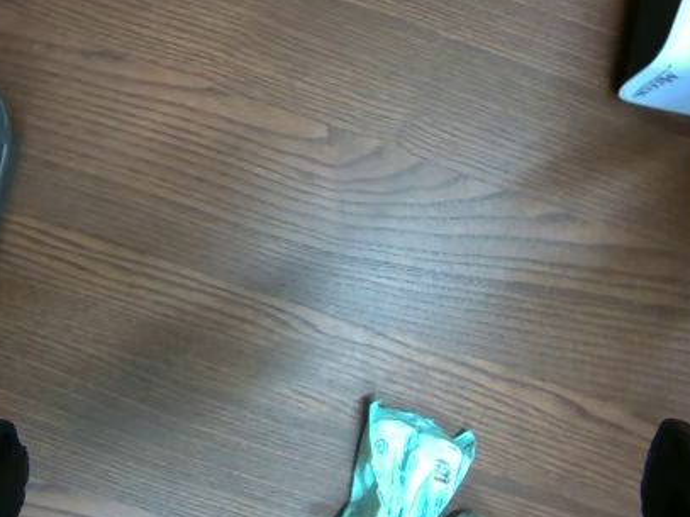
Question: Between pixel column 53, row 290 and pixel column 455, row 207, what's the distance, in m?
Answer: Roughly 0.277m.

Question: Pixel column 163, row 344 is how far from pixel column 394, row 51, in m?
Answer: Roughly 0.256m.

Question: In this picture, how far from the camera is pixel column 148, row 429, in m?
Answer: Roughly 0.356m.

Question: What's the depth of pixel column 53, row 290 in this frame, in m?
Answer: Roughly 0.348m.

